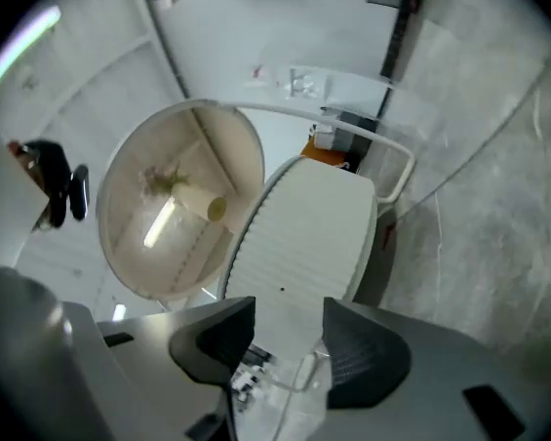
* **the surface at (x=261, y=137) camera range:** 209 centimeters
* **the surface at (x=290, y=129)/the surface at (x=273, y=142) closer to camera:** The surface at (x=290, y=129)
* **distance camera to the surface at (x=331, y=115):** 88 centimeters
